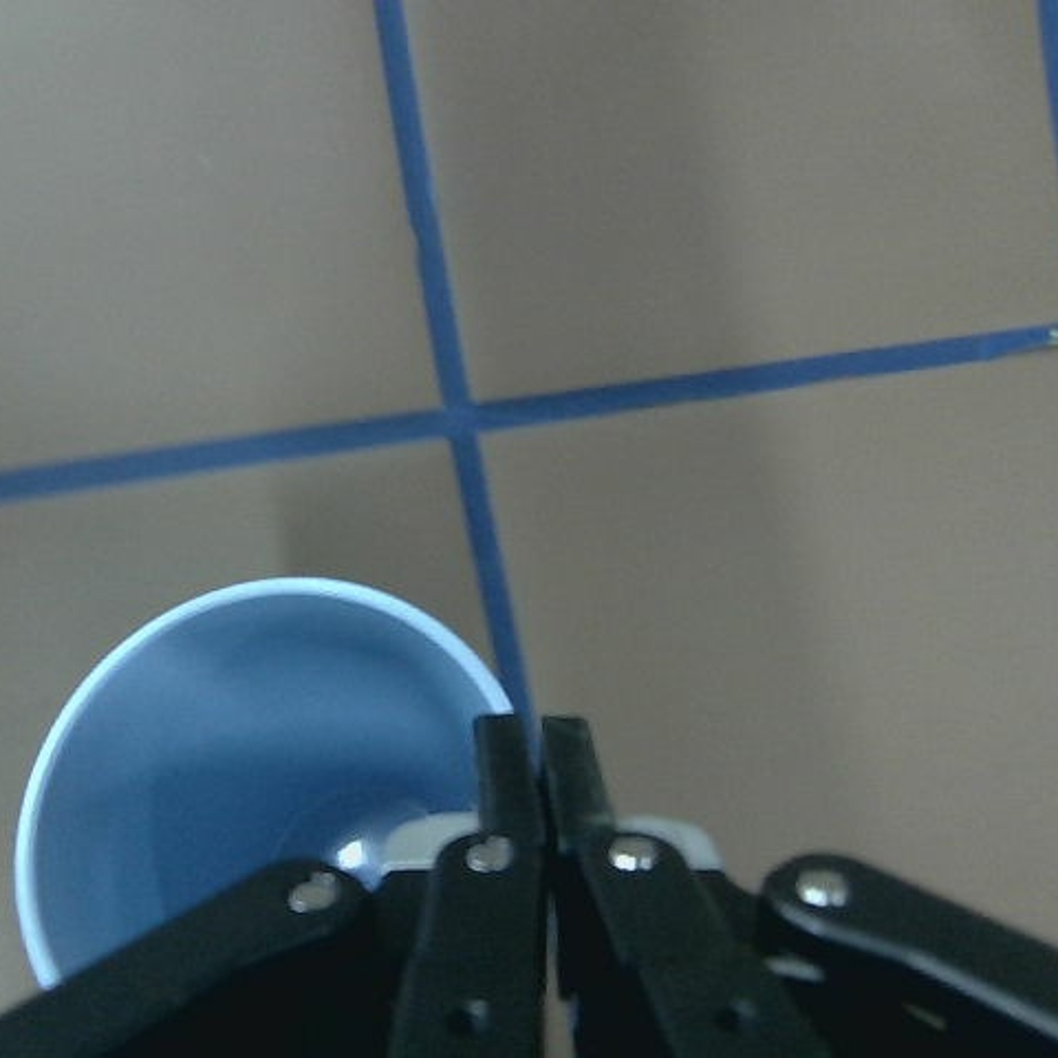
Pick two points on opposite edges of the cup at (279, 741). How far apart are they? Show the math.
True size: about 8.2 cm
Edges: (19, 824), (492, 675)
Size in the image = sqrt((492 - 19)^2 + (824 - 675)^2) = 496 px
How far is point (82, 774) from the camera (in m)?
0.180
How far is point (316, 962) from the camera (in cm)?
10.2
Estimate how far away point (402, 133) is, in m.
0.328
